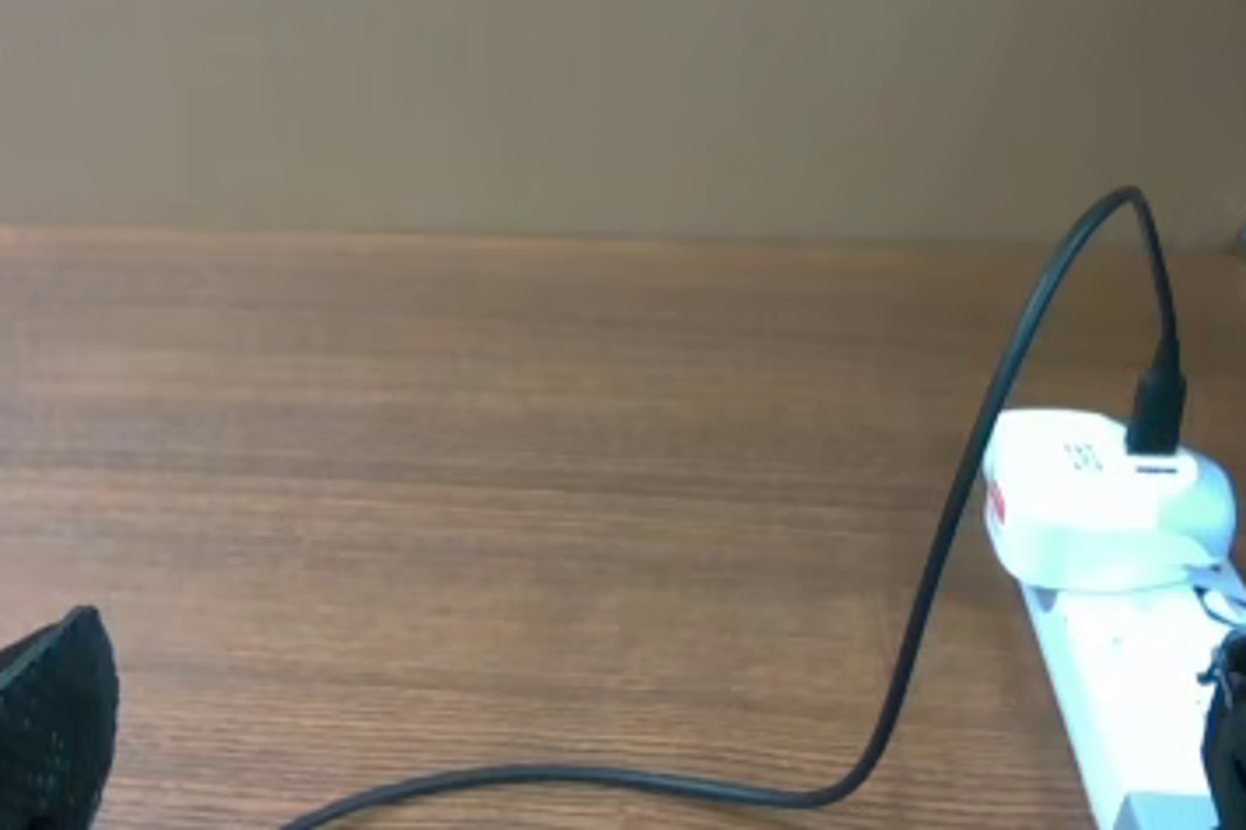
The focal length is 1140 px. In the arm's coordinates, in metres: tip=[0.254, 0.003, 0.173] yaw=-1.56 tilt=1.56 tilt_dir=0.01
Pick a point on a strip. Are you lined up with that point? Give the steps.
Strip: pixel (1139, 684)
Going straight down, the gripper lands: below the image
Offset right in the image: about 0.133 m
Offset up in the image: about 0.165 m
Image right, in the arm's axes = (cos(yaw), sin(yaw)) = (cos(-1.56), sin(-1.56)) = (0.011, -1.000)
Image up, in the arm's axes = (-sin(yaw), cos(yaw)) = (1.000, 0.011)
Move = offset right * image right + offset up * image up = 0.133 * (0.011, -1.000) + 0.165 * (1.000, 0.011) = (0.166, -0.131) m
Target = tip + move = (0.254, 0.003) + (0.166, -0.131) = (0.420, -0.128) m
Length of the move = sqrt(0.166^2 + (-0.131)^2) = 0.211 m
Lined up (within 0.02 m)? 0.211 >= 0.02, so no
